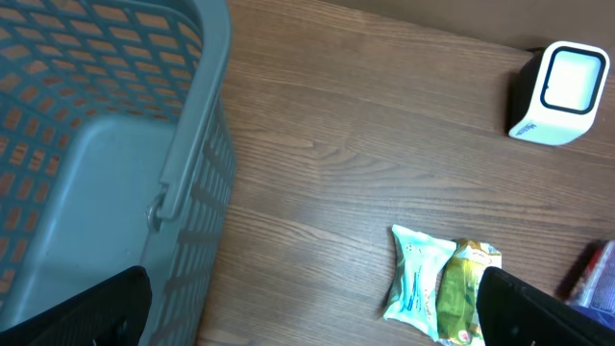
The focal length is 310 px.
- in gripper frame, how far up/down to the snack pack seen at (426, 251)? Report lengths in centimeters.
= down 20.3
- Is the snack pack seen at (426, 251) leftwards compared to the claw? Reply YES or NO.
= NO
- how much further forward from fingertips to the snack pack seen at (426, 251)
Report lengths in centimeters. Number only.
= 25.8
